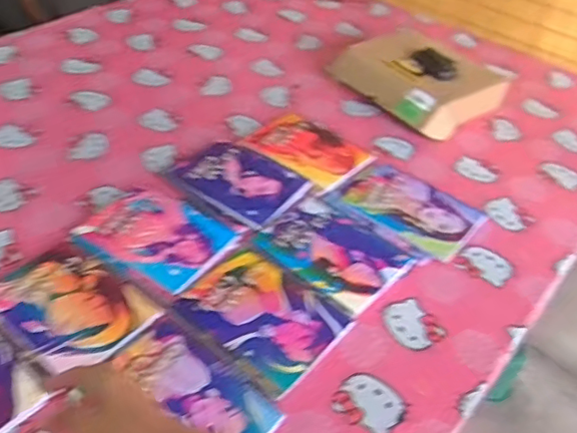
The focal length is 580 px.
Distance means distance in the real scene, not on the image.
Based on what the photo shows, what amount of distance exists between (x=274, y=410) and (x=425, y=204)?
0.46 meters

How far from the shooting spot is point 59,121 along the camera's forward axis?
111.0cm

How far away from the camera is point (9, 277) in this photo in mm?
797

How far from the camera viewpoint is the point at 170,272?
2.696 feet

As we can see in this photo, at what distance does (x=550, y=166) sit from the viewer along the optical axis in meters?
1.17

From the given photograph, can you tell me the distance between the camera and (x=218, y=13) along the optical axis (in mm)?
1529

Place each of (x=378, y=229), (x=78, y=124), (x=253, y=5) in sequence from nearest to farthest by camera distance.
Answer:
1. (x=378, y=229)
2. (x=78, y=124)
3. (x=253, y=5)

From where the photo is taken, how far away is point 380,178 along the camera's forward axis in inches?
40.71

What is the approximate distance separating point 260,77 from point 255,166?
37.7cm

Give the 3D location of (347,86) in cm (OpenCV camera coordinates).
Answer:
(12.4, -27.6, 124.6)

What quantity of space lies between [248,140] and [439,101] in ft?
1.32

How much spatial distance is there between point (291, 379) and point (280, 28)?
1003 mm

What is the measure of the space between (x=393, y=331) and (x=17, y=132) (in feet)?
2.49

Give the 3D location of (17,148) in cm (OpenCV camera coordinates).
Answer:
(-48.6, -12.1, 103.6)

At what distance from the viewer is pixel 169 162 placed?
1.03 m

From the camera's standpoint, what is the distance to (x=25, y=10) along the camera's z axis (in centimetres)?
248.6

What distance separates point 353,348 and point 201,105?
2.158ft

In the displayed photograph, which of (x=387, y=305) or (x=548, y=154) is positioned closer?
(x=387, y=305)

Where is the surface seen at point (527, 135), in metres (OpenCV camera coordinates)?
(0.521, -0.176, 1.290)

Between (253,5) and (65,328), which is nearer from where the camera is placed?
(65,328)

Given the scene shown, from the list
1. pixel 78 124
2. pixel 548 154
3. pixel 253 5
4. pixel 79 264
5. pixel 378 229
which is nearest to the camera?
pixel 79 264

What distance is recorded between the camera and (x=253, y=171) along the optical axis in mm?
1007

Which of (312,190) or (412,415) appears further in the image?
(312,190)
